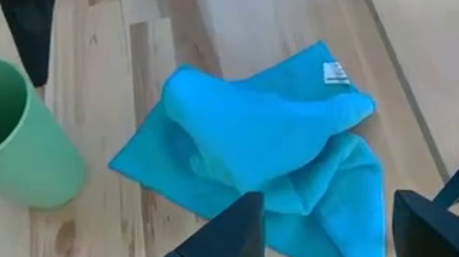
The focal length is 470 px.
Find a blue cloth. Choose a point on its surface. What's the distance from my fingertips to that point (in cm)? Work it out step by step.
Where the fingertips would meet: pixel (335, 209), depth ≈ 10.9 cm
Blue cloth: pixel (235, 137), depth ≈ 36.3 cm
Forward = object depth - fingertip depth = 36.3 - 10.9 = 25.4 cm
Right of the fingertips ≈ -5.4 cm
Down from the fingertips ≈ -1.3 cm
Straight-line distance = sqrt(forward^2 + right^2 + down^2) = sqrt(25.4^2 + (-5.4)^2 + (-1.3)^2) = 26.0 cm
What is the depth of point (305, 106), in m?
0.38
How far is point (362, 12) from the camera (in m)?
0.49
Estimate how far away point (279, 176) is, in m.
0.36
